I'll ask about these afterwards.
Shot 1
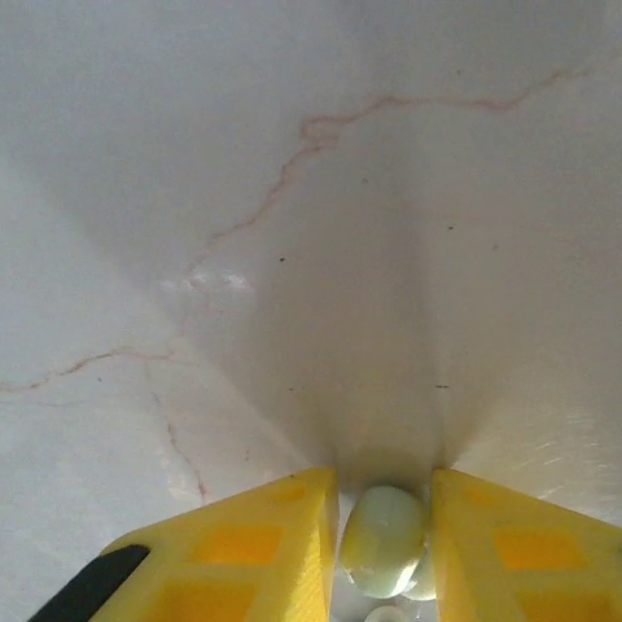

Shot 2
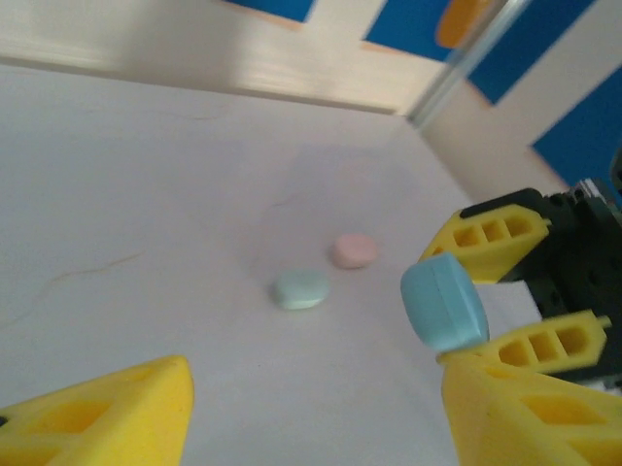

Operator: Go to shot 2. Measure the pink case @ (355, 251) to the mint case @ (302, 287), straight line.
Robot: Just about 10.4 centimeters.
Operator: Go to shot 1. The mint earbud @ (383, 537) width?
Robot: That'd be about 1.4 centimeters.
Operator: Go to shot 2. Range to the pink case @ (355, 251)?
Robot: Somewhere near 48.2 centimeters.
